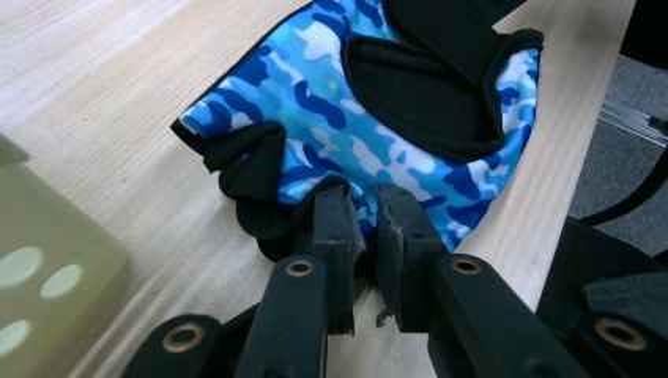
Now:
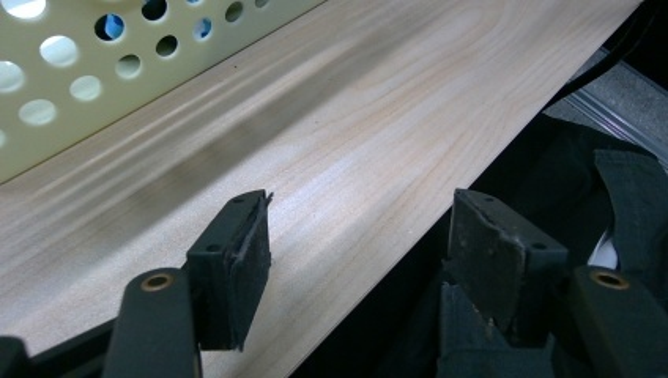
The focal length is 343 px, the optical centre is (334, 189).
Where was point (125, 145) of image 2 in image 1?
out of view
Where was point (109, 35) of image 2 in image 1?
out of view
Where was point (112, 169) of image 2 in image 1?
out of view
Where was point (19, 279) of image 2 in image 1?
out of view
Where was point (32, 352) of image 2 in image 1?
on the gripper
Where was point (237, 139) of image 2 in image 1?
out of view
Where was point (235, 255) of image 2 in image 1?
on the gripper
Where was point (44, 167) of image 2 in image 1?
out of view
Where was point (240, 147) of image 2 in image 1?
out of view
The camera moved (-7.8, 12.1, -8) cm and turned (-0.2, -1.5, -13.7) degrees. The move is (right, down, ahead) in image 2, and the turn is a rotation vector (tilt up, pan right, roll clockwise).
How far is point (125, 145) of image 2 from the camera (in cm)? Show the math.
Match in image 1: out of view, so can't triangulate
Depth ≈ 12.5 cm
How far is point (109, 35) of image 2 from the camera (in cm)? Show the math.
Match in image 1: out of view, so can't triangulate
Depth ≈ 10.5 cm
